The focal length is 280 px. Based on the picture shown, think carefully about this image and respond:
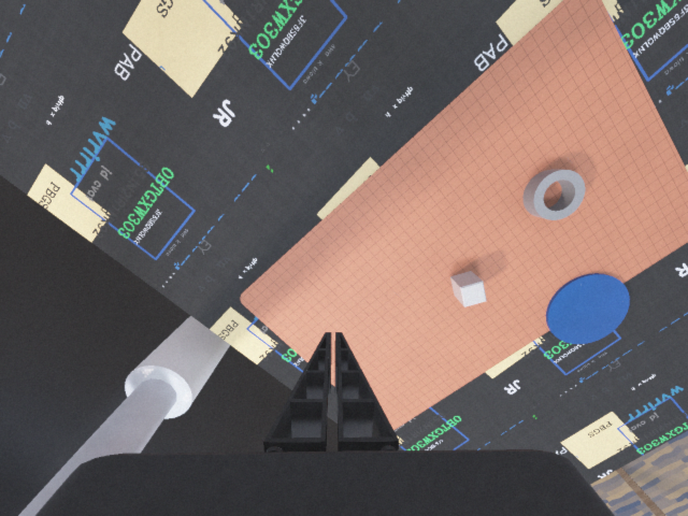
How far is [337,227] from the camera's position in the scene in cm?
32.1

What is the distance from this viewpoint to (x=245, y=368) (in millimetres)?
680

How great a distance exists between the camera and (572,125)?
28.5 cm

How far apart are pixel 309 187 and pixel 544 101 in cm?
25.5

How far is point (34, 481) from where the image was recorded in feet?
1.074

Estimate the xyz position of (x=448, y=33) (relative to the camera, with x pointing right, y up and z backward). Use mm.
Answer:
(100, 213, -263)

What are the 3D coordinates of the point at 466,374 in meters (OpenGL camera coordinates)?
(0.169, -0.161, -0.383)

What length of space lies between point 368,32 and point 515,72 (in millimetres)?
149

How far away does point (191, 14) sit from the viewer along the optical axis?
0.260m

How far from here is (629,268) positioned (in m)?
0.333

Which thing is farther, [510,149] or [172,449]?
[172,449]

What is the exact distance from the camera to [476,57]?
26.9cm

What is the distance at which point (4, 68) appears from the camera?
27.5 cm

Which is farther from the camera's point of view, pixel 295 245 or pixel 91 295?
pixel 91 295

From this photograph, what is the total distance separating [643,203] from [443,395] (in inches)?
13.04

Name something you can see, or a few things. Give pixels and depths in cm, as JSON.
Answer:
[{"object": "block", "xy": [468, 288], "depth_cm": 30.6}, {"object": "coaster", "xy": [587, 309], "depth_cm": 34.6}]

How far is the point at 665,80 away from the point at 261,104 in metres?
0.402

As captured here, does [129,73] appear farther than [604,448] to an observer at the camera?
No
